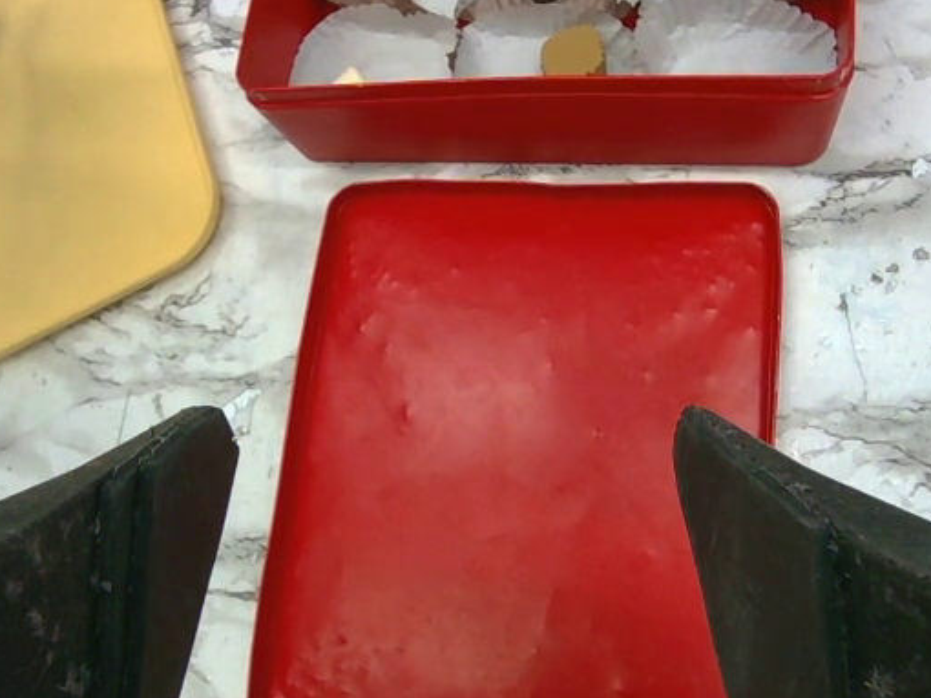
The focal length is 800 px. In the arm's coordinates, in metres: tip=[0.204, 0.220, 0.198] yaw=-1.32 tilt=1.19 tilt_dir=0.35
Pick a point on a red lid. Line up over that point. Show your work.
Red lid: at (533, 313)
Spot straight below the gripper: (590, 506)
Offset right in the picture ≈ -0.019 m
Offset up in the picture ≈ 0.082 m
Picture right, in the arm's axes = (cos(yaw), sin(yaw)) = (cos(-1.32), sin(-1.32)) = (0.248, -0.969)
Picture up, in the arm's axes = (-sin(yaw), cos(yaw)) = (0.969, 0.248)
Move = offset right × picture right + offset up × picture up = -0.019 × (0.248, -0.969) + 0.082 × (0.969, 0.248) = (0.075, 0.039) m
Goal = tip + move = (0.204, 0.220) + (0.075, 0.039) = (0.279, 0.259) m
Distance to move = √(0.075² + 0.039²) = 0.085 m
Lined up before moving (within 0.02 m)? 0.085 ≥ 0.02, so no
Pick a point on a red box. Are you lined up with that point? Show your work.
Red box: at (619, 119)
Spot straight below the gripper: (590, 506)
Offset right in the picture ≈ 0.026 m
Offset up in the picture ≈ 0.146 m
Picture right, in the arm's axes = (cos(yaw), sin(yaw)) = (cos(-1.32), sin(-1.32)) = (0.248, -0.969)
Picture up, in the arm's axes = (-sin(yaw), cos(yaw)) = (0.969, 0.248)
Move = offset right × picture right + offset up × picture up = 0.026 × (0.248, -0.969) + 0.146 × (0.969, 0.248) = (0.148, 0.011) m
Goal = tip + move = (0.204, 0.220) + (0.148, 0.011) = (0.352, 0.231) m
Distance to move = √(0.148² + 0.011²) = 0.148 m
Lined up (within 0.02 m)? 0.148 ≥ 0.02, so no
